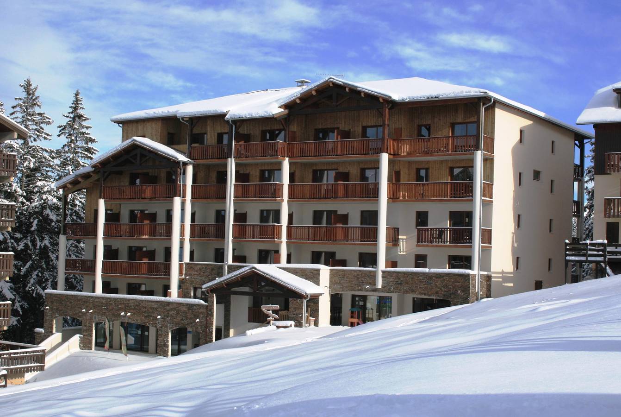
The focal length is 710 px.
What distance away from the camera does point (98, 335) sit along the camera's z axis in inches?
1543

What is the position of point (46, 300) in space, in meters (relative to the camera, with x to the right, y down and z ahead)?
(-14.77, 5.17, 39.50)

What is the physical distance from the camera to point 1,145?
149 ft

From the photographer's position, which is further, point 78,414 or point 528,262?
point 528,262

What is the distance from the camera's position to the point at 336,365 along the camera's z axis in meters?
10.1

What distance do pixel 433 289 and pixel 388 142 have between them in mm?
7498

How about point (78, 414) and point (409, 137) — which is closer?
point (78, 414)

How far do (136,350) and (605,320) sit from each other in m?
32.0

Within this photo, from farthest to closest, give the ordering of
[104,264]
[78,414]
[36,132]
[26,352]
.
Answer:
[36,132] > [104,264] > [26,352] > [78,414]

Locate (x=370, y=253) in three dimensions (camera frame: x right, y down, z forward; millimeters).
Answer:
(3099, 2333, 36500)

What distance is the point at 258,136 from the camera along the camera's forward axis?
39.6 meters

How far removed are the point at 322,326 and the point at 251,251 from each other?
32.3 ft

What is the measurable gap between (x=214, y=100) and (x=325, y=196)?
41.0 ft

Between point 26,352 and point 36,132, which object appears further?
point 36,132

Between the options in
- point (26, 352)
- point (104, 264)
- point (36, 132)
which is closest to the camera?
point (26, 352)

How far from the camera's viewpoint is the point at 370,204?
3647cm

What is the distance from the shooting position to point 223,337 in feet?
115

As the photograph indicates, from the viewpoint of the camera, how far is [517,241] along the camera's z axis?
119ft

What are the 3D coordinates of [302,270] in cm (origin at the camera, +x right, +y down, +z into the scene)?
(-40, 309, 3528)

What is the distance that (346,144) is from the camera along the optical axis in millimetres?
35750

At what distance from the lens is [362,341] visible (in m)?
14.1

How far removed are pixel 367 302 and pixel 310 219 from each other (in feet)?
19.2

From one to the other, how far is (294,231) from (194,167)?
8.31 m
